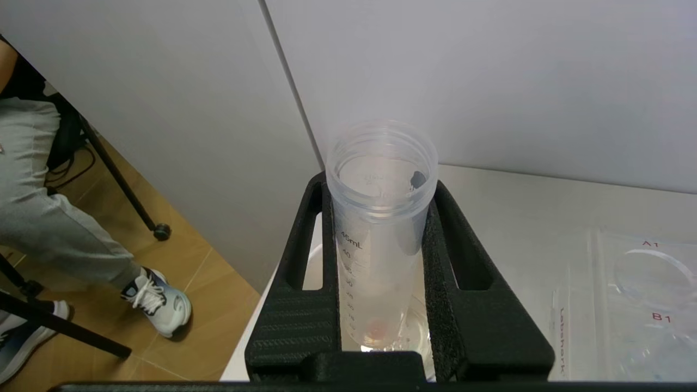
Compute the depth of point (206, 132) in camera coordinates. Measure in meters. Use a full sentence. Point (206, 132) has a depth from the camera of 0.465 m.
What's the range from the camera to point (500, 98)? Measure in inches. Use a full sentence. Relative to the camera, point (500, 98) sits at a depth of 10.5 in.
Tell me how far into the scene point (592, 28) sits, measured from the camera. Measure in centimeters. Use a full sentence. Relative to the camera, point (592, 28) sits at a depth of 20.7 cm.
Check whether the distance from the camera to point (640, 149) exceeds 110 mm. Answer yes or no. Yes.
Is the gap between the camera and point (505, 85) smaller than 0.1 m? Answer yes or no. No.
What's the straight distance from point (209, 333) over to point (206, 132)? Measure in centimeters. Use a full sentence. The vector from point (209, 333) to point (206, 132) has a length of 91.6 cm.
